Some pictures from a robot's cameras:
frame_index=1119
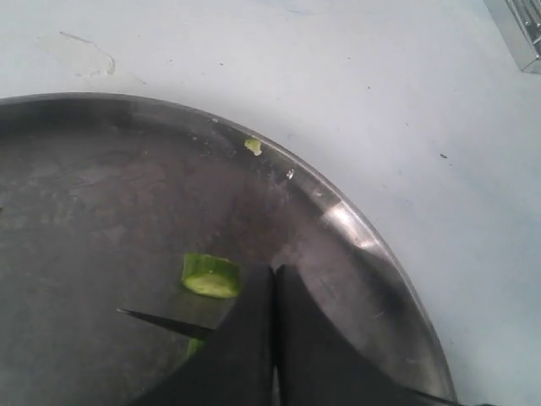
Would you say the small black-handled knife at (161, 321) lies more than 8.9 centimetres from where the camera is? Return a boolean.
true
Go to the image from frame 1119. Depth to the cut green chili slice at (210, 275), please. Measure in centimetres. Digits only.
16.1
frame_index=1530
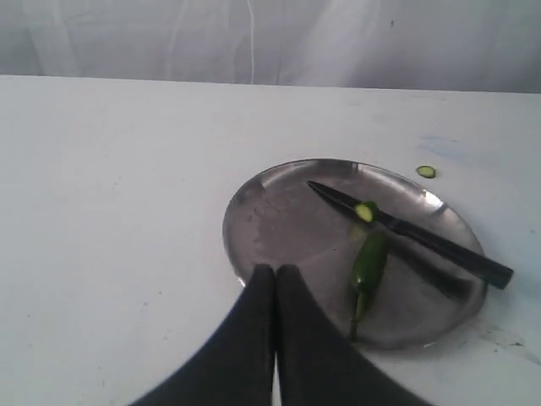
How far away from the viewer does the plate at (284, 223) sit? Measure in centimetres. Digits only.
42.6
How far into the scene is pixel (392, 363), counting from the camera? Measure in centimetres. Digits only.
31.0
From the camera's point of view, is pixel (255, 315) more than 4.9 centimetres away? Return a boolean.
true
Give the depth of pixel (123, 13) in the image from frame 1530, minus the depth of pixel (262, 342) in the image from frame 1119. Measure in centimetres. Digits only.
60.8
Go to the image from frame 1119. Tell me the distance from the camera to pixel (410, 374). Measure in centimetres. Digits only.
17.5
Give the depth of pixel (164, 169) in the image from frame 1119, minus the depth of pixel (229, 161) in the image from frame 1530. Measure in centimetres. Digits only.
-32.4
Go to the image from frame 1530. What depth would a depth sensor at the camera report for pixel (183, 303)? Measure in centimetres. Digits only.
33.4
